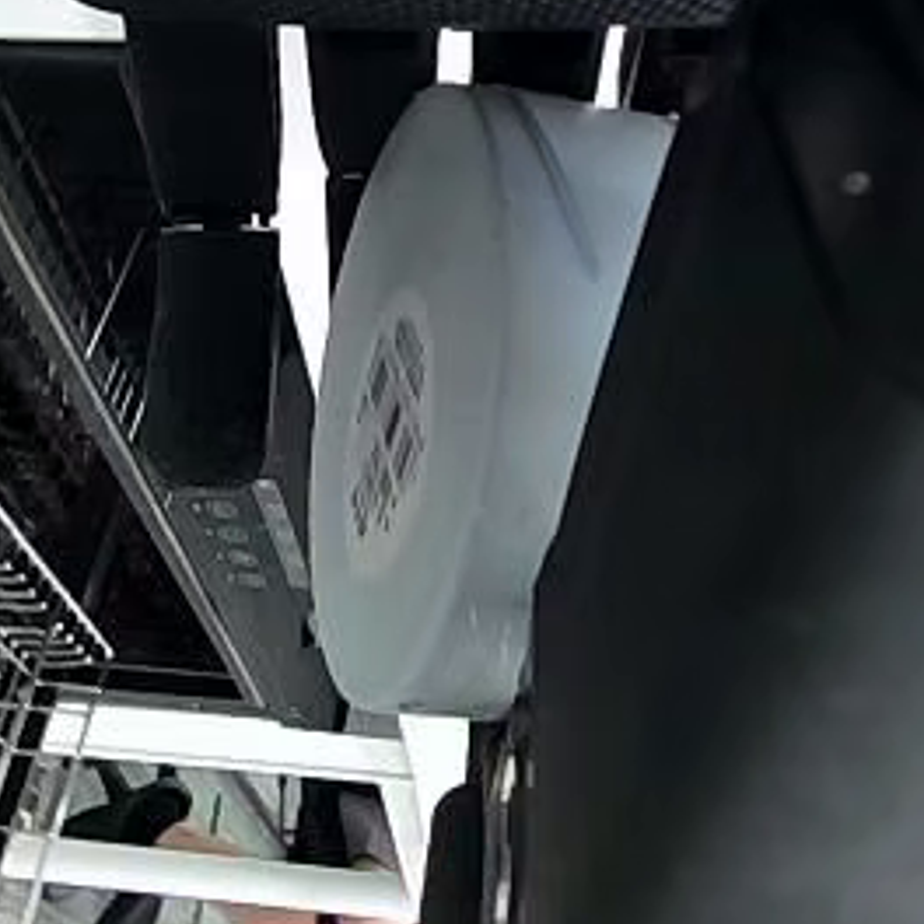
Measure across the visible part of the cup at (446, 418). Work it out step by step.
Physical size ≈ 6.0 cm
Edge pixels: (365, 710), (537, 93)
Apparent size = √((537 - 365)² + (710 - 93)²) = 641 px
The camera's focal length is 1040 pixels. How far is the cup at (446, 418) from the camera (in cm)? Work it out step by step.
Distance = focal length · physical size / apparent size = 1040 · 6.0 / 641 = 9.7 cm
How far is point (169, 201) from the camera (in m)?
0.146
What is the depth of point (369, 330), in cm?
11.1
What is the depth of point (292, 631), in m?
0.632
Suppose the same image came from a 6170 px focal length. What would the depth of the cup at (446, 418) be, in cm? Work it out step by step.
Distance = focal length · physical size / apparent size = 6170 · 6.0 / 641 = 57.8 cm
